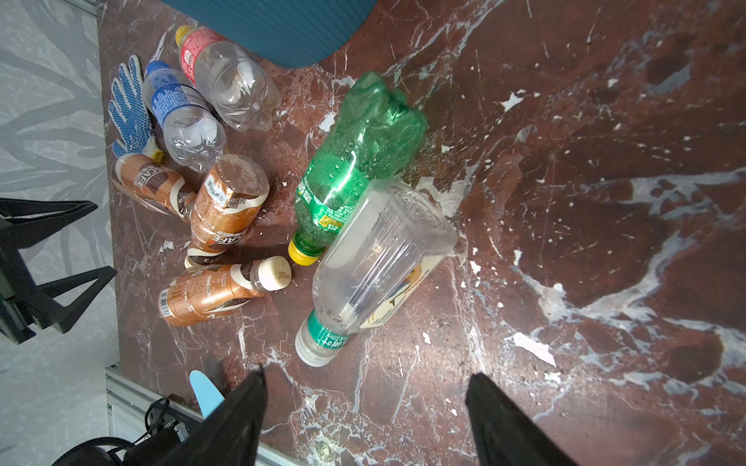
1. A gripper starting at the camera moves straight at a fixed speed. Which of the green bottle seen at (371, 144) or the brown bottle seen at (211, 292) takes more time to reach?
The brown bottle
2. Suppose a grasp at the current spot misses the brown bottle seen at (211, 292). Seen from the camera, which side of the brown bottle seen at (211, 292) did the empty grasp land on, right or left?
Right
3. If the camera image were accidentally flipped horizontally once, which side of the gripper would the brown bottle seen at (211, 292) be on, right or left?
Right
4. Would a depth camera at this viewpoint give the brown bottle seen at (211, 292) a lesser depth reading than the green bottle seen at (371, 144)?
No
5. If the photo were flipped upside down, which of the green bottle seen at (371, 144) or the brown bottle seen at (211, 292) would end up nearer the bottom edge?
The green bottle
